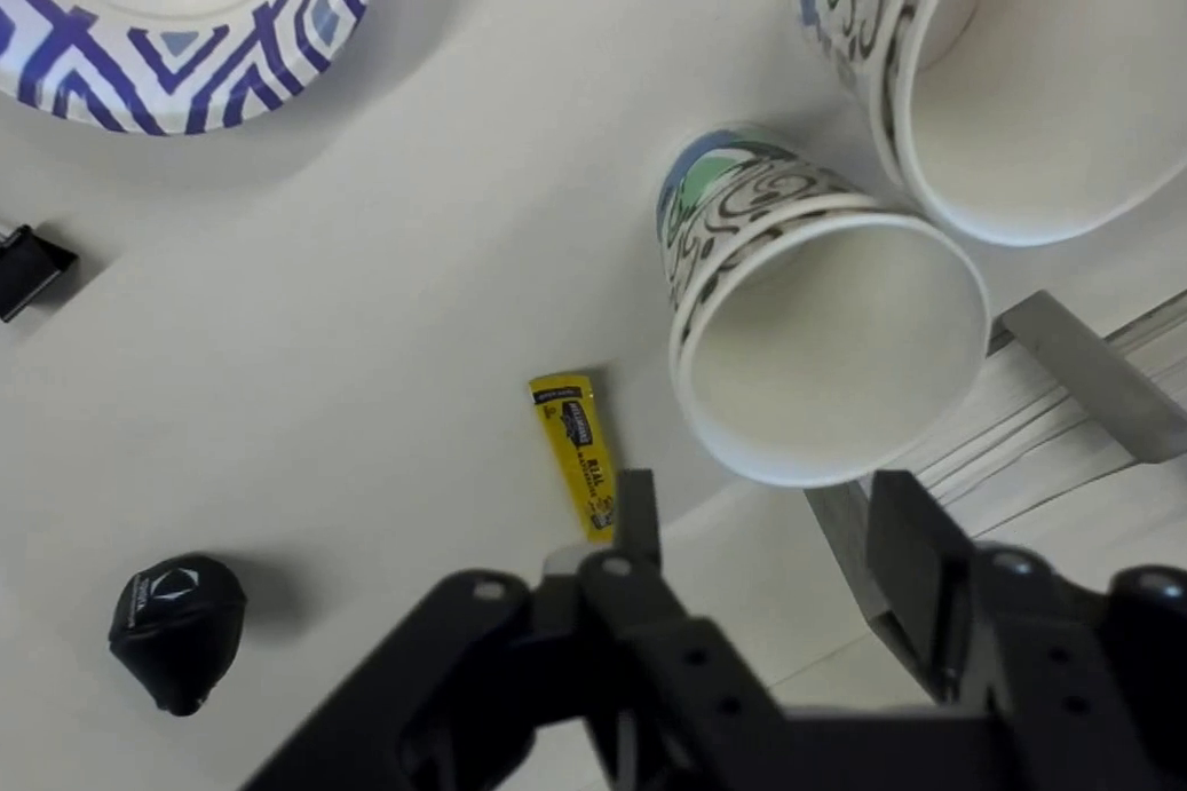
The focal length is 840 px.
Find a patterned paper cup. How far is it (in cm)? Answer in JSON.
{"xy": [827, 345], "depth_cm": 27.8}
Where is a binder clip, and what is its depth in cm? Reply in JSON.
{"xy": [13, 270], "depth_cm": 29.9}
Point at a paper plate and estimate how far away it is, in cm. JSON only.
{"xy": [156, 66], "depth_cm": 25.9}
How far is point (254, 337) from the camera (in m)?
0.340
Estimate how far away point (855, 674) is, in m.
0.532
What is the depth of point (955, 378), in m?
0.255
